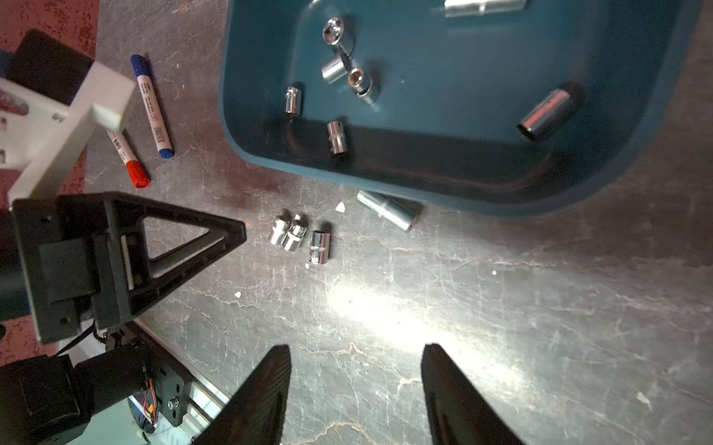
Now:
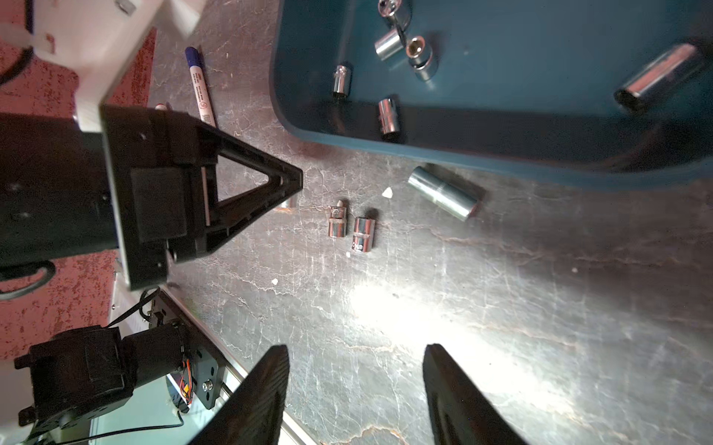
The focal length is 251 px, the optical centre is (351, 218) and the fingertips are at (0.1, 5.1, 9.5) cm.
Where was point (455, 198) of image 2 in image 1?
[397, 213]
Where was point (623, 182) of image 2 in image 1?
[523, 209]
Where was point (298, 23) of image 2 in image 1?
[245, 49]
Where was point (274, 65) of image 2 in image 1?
[223, 87]
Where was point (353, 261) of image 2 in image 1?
[312, 272]
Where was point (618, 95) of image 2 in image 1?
[518, 127]
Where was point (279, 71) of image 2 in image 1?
[228, 93]
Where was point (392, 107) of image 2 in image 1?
[341, 129]
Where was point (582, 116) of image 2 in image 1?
[495, 143]
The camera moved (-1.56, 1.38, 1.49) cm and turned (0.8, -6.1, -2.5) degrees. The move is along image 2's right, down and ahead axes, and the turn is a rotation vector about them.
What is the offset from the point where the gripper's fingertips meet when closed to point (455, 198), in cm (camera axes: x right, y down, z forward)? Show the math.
Same point in image 1: (397, 213)
Lens distortion: small
Without the rotation = (397, 213) rotated by (-0.8, 6.1, 2.5) degrees = (425, 219)
Parallax in x = 425 - 455 = -30 px
Pixels from centre = 425 - 351 = 74 px
Depth = (focal length * move right - pixels from centre * move ahead) / parallax = (251 * (-1.56) - 74 * 1.49) / (-30) = (-391.56 - 110.26) / (-30) = -501.82 / (-30) = 16.7 cm
Right of the camera = (x - centre x) * depth / focal length = (455 - 351) * 16.7 / 251 = 6.9 cm
Down from the camera = (y - centre y) * depth / focal length = (198 - 218) * 16.7 / 251 = -1.3 cm
From the fingertips = (right, down, depth) - fingertips = (6.9, -1.3, 16.7) - (0.1, 5.1, 9.5) = (6.8, -6.4, 7.2) cm
If I closed now, would that point be between the fingertips? no
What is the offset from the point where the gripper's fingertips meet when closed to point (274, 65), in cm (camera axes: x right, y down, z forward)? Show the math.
Same point in image 1: (223, 87)
Lens distortion: small
Without the rotation = (223, 87) rotated by (-0.8, 6.1, 2.5) degrees = (261, 93)
Parallax in y = 93 - 65 = 28 px
Pixels from centre = 93 - 218 = -125 px
Depth = (focal length * move down - pixels from centre * move ahead) / parallax = (251 * 1.38 - (-125) * 1.49) / 28 = (346.38 - (-186.25)) / 28 = 532.63 / 28 = 19.0 cm
Right of the camera ~ -5.8 cm
Down from the camera ~ -10.8 cm
From the fingertips = (right, down, depth) - fingertips = (-5.8, -10.8, 19.0) - (0.1, 5.1, 9.5) = (-5.9, -15.9, 9.5) cm
If I closed now, would that point be between the fingertips? no
